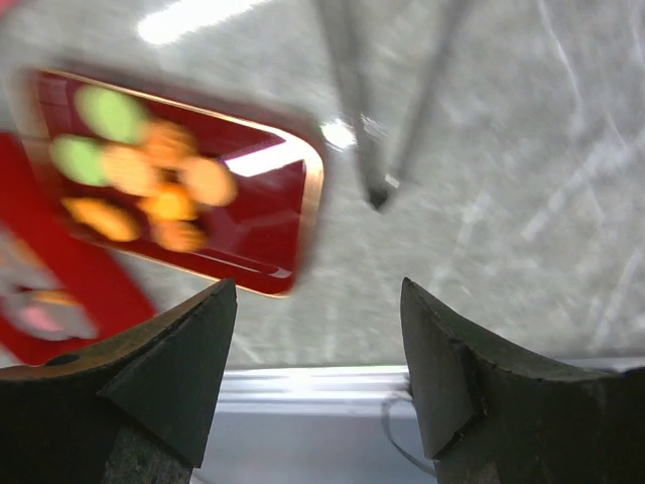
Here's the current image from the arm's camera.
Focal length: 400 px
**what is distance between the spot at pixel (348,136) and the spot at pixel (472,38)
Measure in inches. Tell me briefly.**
The distance is about 4 inches.

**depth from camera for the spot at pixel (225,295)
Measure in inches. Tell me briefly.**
About 5 inches.

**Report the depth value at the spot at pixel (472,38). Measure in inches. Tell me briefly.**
The spot at pixel (472,38) sits about 9 inches away.

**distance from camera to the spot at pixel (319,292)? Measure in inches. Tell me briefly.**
I'd estimate 15 inches.

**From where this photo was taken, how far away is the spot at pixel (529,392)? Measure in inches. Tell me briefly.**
Depth: 2 inches.

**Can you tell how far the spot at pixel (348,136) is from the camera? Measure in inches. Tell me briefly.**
It's 11 inches away.

